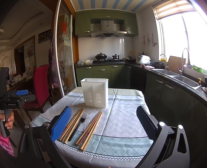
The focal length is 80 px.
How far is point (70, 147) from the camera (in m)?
0.212
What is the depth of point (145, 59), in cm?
146.0
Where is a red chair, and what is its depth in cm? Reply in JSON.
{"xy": [40, 88], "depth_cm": 92.5}
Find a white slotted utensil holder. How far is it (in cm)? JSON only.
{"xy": [95, 92], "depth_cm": 41.7}
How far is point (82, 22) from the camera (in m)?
1.569
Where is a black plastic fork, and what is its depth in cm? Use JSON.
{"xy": [79, 125], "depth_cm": 32.3}
